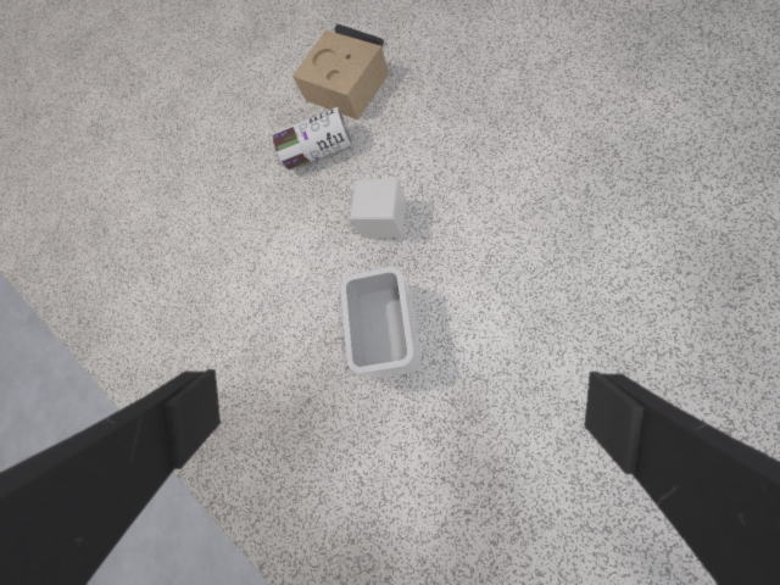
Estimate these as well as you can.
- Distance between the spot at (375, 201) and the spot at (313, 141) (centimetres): 9
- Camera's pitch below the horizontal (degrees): 68
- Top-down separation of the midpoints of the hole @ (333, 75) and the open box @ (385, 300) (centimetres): 23
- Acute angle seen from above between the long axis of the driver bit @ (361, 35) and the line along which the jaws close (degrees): 34
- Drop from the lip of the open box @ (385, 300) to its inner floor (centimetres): 3
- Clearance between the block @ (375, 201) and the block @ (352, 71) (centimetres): 9
